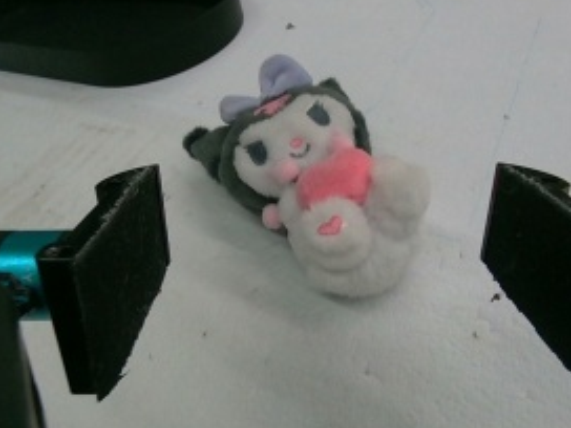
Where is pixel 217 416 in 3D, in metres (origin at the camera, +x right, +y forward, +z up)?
(-0.024, 0.158, -0.070)

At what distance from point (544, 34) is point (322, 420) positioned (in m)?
0.27

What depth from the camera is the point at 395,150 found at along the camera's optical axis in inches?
9.24

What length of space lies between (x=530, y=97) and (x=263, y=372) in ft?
0.66

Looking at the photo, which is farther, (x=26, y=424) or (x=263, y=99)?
(x=263, y=99)

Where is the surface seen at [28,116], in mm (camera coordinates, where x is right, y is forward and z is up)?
(-186, 330, 71)

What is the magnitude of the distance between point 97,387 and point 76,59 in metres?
0.32

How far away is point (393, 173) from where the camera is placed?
15.5cm

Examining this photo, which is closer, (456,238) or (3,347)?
(3,347)

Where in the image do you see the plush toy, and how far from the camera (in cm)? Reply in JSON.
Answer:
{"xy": [318, 204], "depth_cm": 15.7}

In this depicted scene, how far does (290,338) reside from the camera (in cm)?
17.3

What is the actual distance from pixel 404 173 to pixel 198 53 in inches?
9.09

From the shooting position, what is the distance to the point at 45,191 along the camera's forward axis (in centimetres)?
26.5

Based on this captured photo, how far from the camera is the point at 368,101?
0.27 meters

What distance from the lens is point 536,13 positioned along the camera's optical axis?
0.987 ft

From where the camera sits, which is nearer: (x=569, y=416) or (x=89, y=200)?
(x=569, y=416)

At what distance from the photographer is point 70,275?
7.0 cm

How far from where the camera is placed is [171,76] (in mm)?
332
